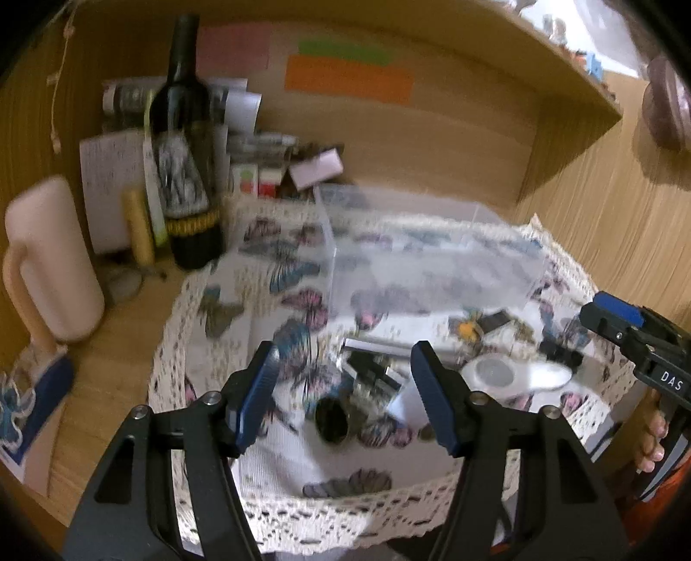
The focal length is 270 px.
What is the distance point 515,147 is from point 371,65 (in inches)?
13.56

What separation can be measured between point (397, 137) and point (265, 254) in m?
0.303

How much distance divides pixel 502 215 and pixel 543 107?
288 millimetres

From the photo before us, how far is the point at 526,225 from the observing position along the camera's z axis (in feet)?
1.535

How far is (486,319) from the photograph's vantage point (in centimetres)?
24.8

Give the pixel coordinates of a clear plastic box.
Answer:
(428, 258)

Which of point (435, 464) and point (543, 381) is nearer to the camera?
point (435, 464)

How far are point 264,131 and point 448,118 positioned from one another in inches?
12.62

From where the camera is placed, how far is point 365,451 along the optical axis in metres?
0.142

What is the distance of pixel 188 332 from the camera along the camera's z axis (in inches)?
7.57

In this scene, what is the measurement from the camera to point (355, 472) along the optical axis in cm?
12.9

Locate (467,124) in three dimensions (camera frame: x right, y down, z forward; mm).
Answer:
(228, -290, 399)

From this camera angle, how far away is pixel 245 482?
4.29 inches

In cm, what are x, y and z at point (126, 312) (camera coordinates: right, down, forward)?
(-23.0, 3.6, 20.7)

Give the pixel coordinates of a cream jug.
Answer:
(47, 258)

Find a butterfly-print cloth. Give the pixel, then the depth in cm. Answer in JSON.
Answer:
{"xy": [267, 275], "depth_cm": 27.0}

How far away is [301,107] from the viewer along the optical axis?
1.149 ft

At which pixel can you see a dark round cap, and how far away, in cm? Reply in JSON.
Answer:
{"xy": [331, 421], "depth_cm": 15.2}

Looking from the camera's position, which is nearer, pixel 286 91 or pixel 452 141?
pixel 286 91

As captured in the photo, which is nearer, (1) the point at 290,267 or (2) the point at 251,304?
(2) the point at 251,304

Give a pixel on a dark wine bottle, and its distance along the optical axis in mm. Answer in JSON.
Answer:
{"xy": [185, 146], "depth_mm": 195}

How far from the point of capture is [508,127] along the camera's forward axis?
404 mm
